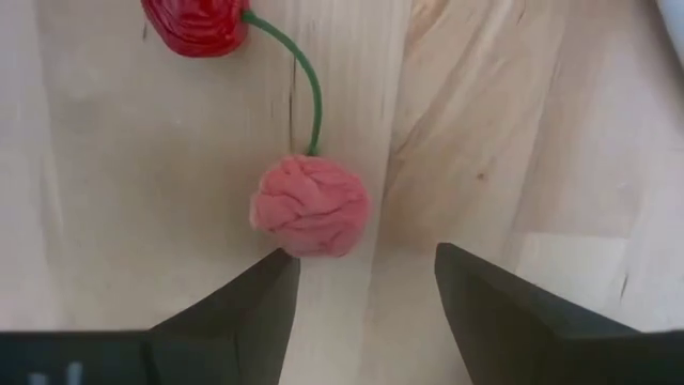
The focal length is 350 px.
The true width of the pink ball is 30 mm.
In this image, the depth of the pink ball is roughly 90 mm.
